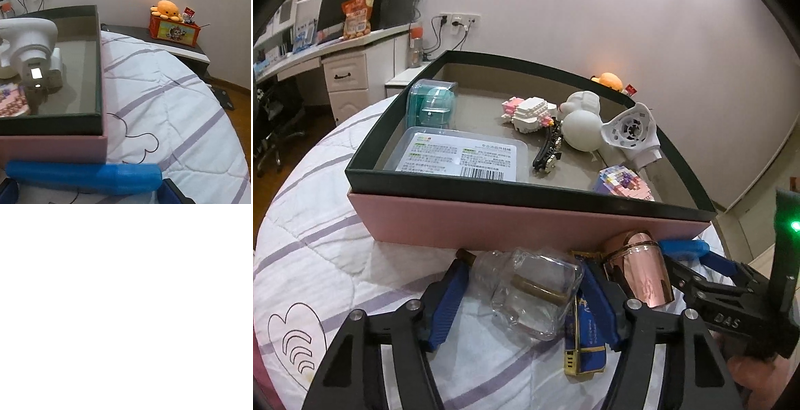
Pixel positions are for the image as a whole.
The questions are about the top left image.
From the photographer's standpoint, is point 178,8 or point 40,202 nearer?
point 40,202

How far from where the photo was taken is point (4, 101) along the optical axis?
10.8 cm

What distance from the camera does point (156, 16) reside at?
97.9 cm

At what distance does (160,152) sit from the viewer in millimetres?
125

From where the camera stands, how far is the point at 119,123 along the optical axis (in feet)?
0.459

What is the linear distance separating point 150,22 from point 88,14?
1.059 meters

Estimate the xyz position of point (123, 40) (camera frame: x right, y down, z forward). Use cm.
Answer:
(0.0, -10.1, 26.0)

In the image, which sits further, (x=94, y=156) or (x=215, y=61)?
(x=215, y=61)

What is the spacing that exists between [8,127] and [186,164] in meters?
0.127

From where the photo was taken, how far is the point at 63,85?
0.546 feet

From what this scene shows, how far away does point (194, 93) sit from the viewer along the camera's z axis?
18.4 centimetres

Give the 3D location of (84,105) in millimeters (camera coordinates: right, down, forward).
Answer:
(-37, 3, 148)

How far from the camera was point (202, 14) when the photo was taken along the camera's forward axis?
1.111 m

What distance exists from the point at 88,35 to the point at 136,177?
0.754 ft

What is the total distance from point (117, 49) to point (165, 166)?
17.2 centimetres

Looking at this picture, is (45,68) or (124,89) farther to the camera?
(124,89)

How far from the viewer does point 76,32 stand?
246 mm

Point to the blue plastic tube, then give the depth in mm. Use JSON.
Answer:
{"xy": [84, 175], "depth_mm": 88}
